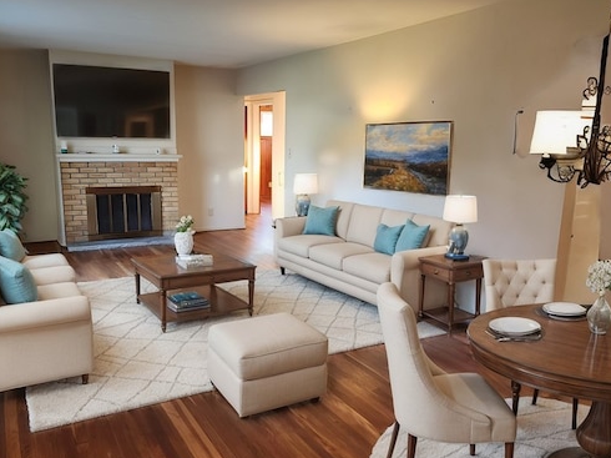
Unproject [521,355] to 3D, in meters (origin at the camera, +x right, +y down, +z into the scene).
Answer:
(0.93, 0.54, 2.32)

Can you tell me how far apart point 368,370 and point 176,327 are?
1.76 meters

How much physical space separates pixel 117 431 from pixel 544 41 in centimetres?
436

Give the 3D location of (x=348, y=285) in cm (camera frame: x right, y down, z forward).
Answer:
(43, 57, 541)

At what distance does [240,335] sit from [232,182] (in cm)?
681

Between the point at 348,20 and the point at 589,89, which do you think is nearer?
the point at 589,89

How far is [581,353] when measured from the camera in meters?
2.35

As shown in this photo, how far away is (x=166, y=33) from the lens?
6312 millimetres

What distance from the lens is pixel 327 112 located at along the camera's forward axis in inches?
287

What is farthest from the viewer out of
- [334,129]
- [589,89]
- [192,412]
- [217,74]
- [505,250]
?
[217,74]

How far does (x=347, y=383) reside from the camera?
3.69 meters

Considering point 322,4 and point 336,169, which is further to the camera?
point 336,169

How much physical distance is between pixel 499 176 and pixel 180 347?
3.20 metres

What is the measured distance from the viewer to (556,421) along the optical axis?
3244 millimetres

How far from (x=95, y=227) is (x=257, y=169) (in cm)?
436

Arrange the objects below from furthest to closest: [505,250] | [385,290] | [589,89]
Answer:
[505,250] → [589,89] → [385,290]

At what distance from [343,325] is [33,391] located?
2.61 metres

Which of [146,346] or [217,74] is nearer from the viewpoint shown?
[146,346]

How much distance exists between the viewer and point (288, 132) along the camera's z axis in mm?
8195

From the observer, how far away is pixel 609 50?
416cm

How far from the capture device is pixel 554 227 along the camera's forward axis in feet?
14.9

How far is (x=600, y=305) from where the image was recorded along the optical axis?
8.45ft

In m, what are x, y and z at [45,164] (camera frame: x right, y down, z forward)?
(-4.06, -1.01, 8.19)
